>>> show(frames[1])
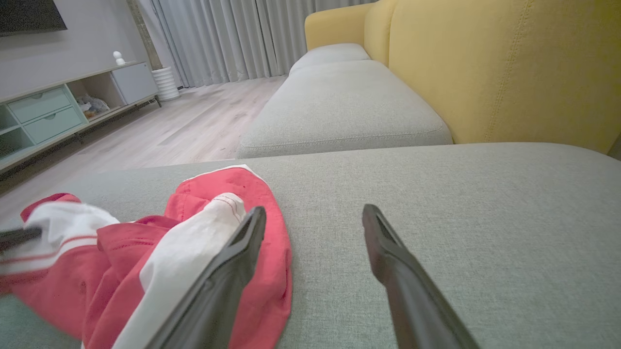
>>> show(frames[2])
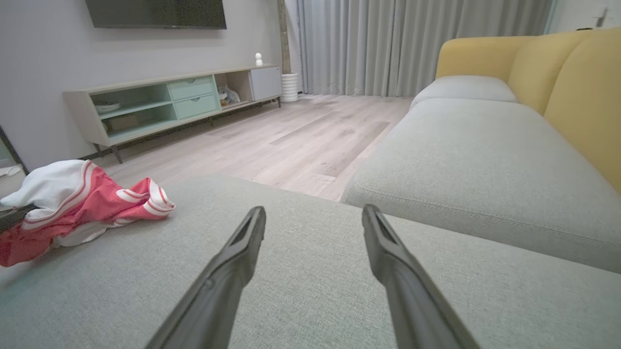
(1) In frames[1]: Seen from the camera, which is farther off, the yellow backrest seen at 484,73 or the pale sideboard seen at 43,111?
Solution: the pale sideboard
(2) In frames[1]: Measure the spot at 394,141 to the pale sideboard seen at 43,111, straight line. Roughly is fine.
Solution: about 2.39 metres
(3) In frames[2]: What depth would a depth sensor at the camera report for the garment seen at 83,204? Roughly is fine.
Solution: about 0.35 metres
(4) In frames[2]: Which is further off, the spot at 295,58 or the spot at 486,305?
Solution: the spot at 295,58
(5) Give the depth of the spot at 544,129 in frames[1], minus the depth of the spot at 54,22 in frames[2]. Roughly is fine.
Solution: -0.99 metres
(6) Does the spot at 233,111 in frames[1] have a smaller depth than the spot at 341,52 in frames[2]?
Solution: yes
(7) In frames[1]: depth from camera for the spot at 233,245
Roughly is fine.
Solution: about 0.09 metres
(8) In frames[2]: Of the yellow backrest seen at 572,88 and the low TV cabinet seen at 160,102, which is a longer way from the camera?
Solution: the low TV cabinet
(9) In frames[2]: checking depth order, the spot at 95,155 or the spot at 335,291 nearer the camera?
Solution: the spot at 335,291
